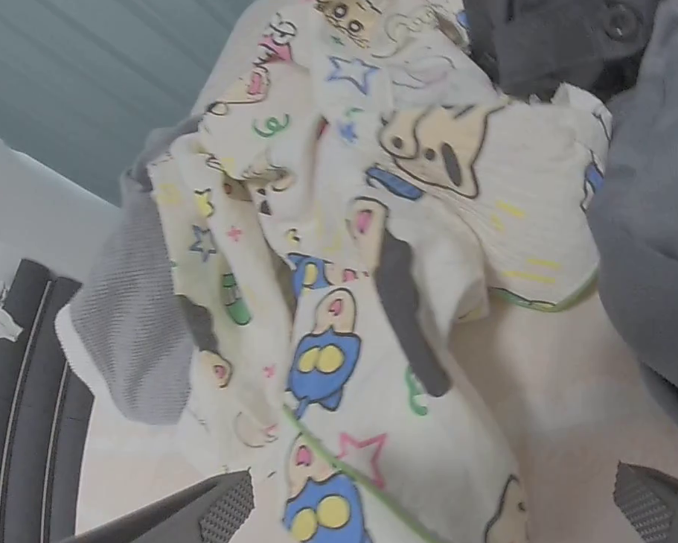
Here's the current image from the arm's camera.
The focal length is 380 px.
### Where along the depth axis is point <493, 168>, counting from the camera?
4.1in

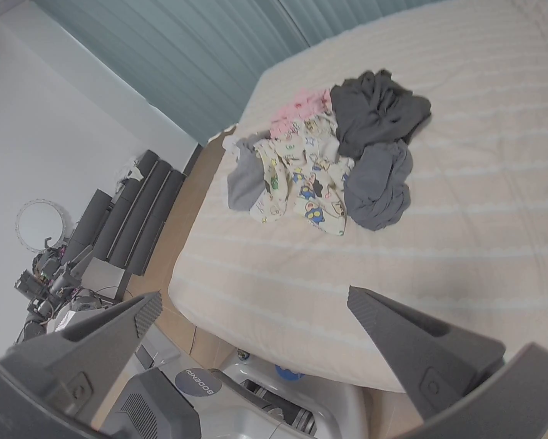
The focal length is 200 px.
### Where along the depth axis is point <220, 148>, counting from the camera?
78.6in

